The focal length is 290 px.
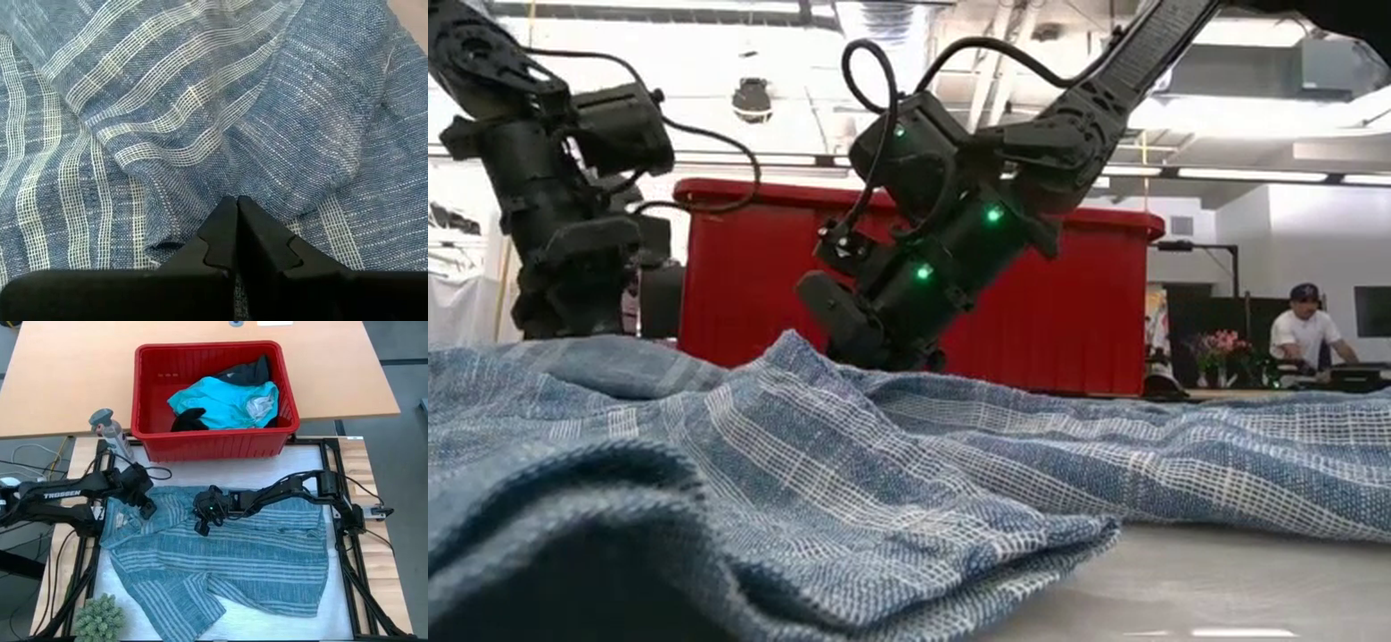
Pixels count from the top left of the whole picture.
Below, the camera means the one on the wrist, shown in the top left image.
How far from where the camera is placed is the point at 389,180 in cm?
11.7

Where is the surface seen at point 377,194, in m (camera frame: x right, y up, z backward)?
(0.064, -0.013, -0.114)

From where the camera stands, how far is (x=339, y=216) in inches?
4.30

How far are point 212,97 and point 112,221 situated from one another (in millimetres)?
61

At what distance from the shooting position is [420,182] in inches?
4.58

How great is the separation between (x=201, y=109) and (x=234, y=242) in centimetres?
5.6

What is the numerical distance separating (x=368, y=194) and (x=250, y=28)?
0.100 metres

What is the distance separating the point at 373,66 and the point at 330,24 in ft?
0.081

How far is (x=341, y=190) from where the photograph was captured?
0.375 feet

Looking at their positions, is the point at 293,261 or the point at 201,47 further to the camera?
the point at 201,47

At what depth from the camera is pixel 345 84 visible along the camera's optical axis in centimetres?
11.3

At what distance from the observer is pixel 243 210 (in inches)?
3.61

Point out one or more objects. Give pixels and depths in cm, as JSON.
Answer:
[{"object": "striped garment", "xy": [229, 190], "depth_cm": 10.9}]

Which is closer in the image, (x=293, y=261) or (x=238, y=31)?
(x=293, y=261)

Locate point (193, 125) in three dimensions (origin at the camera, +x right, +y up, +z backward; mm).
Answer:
(-8, 13, -109)

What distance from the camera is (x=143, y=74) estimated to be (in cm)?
11.2

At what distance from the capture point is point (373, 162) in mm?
121
